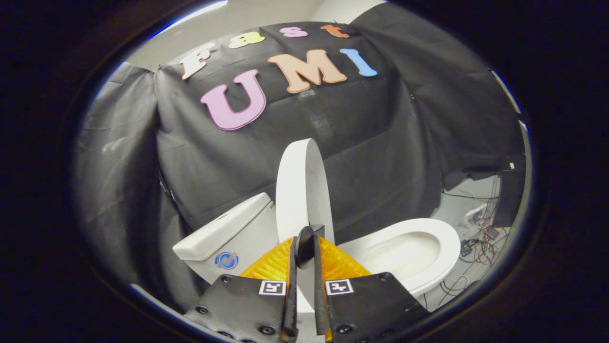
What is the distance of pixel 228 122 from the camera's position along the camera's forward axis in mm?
580

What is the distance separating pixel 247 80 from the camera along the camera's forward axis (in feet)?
1.80

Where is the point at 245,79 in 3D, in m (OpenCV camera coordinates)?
(-0.292, -0.529, 0.545)

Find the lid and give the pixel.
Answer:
(301, 190)

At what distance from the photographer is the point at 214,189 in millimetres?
591

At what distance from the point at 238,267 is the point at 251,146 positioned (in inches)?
21.01

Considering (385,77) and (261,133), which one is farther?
(385,77)

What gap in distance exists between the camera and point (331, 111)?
0.66 m

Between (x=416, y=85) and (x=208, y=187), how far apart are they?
1456 mm

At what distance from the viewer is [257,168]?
635 mm

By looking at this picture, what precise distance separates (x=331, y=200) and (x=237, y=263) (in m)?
0.55

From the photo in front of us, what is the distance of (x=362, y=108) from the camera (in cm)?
68.9

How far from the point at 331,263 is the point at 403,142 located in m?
0.93

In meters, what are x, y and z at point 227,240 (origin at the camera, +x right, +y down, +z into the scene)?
(-0.153, 0.137, 0.248)

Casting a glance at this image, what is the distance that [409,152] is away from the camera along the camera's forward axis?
782 mm

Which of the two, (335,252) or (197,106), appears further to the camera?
(197,106)

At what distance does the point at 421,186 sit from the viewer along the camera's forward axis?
809mm

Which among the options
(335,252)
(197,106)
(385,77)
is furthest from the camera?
(385,77)
